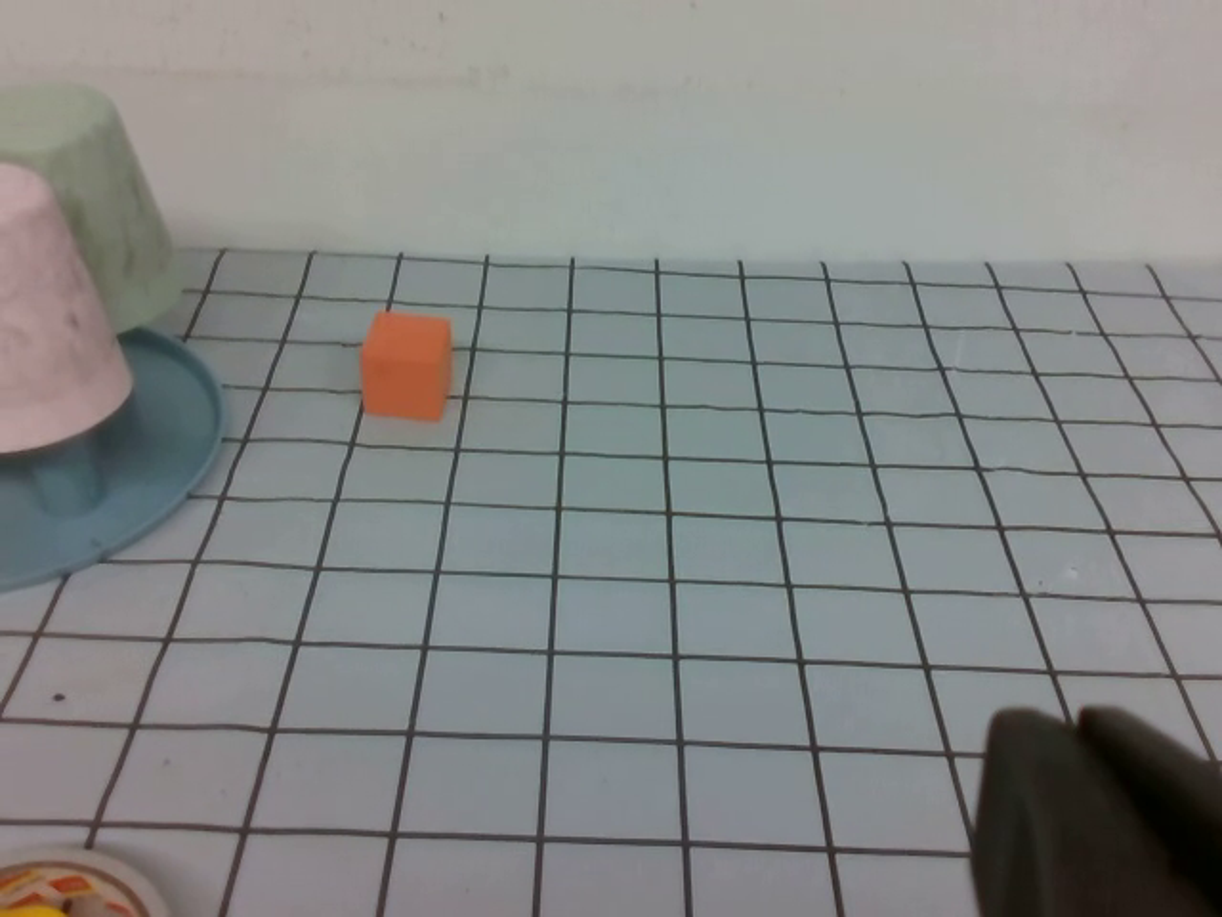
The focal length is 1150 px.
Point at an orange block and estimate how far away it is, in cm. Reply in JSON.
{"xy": [405, 362], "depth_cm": 53.8}
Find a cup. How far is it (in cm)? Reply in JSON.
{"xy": [54, 346], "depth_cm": 41.1}
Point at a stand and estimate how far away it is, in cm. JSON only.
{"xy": [104, 469], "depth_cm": 50.8}
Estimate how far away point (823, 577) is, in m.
0.50
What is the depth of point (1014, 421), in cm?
58.9
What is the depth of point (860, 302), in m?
0.66
